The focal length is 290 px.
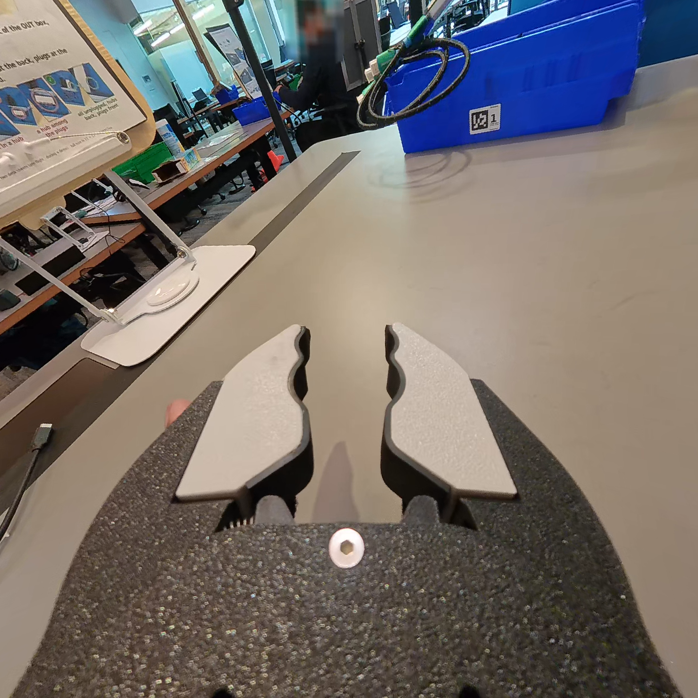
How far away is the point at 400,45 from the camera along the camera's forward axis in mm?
380

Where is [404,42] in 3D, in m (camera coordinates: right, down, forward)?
(0.071, -0.391, 0.373)

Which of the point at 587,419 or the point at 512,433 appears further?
the point at 587,419

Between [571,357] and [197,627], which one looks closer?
[197,627]

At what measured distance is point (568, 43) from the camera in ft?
1.050

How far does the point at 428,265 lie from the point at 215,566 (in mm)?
281

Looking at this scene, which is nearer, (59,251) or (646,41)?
(646,41)

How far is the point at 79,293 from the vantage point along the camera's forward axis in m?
1.258

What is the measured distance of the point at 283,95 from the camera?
6.781 feet

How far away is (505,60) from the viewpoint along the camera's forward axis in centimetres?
35.3

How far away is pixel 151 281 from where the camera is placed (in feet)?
1.500

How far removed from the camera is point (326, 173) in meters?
0.560

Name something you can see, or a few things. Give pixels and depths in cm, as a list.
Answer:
- instruction board (56,94): 31.6 cm
- grey worktop (491,283): 24.4 cm

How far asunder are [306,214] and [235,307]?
0.681 ft

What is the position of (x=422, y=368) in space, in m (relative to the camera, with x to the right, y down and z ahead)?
(0.025, 0.006, 0.097)

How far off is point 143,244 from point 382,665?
212.8 cm

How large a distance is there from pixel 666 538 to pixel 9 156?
56.6 centimetres

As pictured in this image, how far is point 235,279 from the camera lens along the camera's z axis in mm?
384
